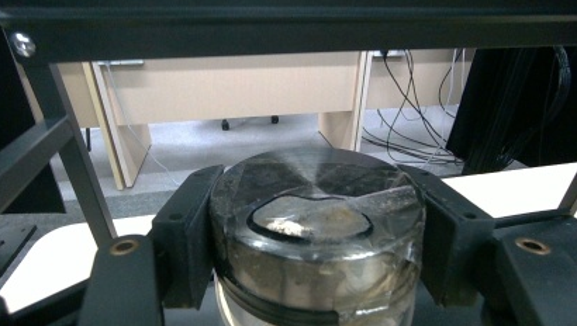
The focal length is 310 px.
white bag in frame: nope
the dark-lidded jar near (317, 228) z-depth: 7.2 cm
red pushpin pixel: not in this picture
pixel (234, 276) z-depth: 7.3 cm
